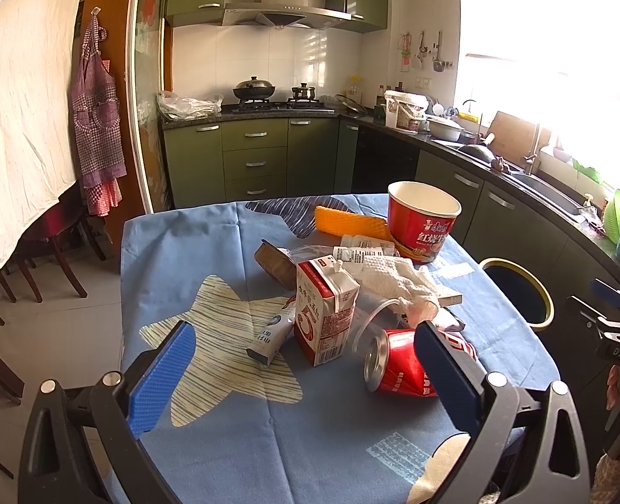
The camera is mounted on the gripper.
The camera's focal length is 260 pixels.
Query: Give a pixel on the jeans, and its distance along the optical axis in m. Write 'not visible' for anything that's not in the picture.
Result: not visible
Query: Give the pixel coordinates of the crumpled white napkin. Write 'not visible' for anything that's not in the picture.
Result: 396,276
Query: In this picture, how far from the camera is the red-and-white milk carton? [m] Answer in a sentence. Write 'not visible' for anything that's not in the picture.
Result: It's roughly 0.217 m from the lens.
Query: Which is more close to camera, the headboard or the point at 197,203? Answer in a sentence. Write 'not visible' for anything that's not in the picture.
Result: not visible
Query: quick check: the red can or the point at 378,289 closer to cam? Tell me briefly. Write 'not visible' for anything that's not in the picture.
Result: The red can.
